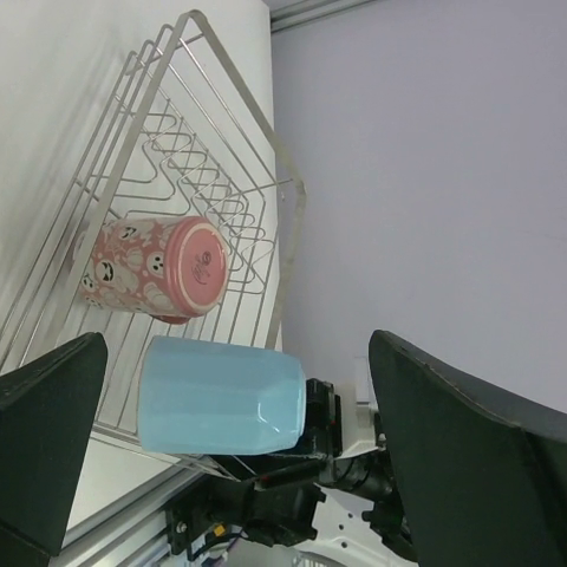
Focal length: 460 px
<question>Splitting the image down the middle, would the right piece hold less or more of the rack at 151,162 than the left piece?</question>
<answer>less</answer>
<question>Is the rack at 151,162 closest to the left or right edge of the photo?</question>
<answer>left</answer>
